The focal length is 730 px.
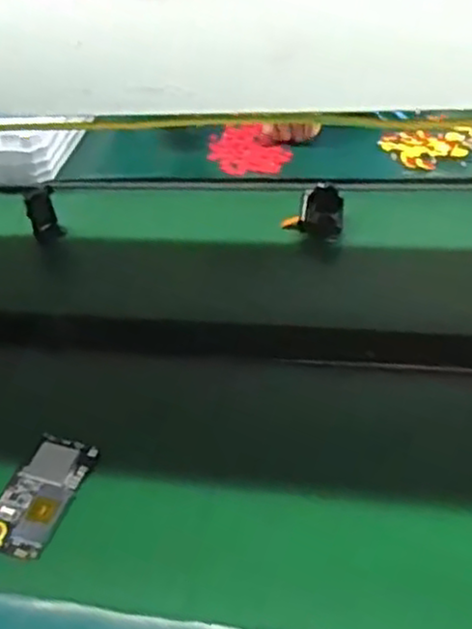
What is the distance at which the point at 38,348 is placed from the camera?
105.1cm

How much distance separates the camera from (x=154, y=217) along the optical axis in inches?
38.84

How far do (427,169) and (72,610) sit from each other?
2.450ft

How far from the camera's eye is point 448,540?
0.674 meters

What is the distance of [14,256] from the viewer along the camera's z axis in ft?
4.627

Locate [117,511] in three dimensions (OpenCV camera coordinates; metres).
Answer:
(-0.107, 0.176, 0.647)

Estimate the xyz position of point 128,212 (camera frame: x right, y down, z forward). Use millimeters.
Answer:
(-149, -141, 990)

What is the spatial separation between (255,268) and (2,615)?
1.766ft

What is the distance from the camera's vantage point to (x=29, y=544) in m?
0.612

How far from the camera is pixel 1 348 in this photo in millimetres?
1043

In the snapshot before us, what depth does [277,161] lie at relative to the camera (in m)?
1.069

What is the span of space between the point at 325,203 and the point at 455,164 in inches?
8.34

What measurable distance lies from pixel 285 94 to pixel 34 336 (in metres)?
0.620

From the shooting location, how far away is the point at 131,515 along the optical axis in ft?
2.136

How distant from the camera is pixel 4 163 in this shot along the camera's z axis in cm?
109.3

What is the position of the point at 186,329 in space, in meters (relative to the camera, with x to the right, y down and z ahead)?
(-0.057, 0.016, 0.818)
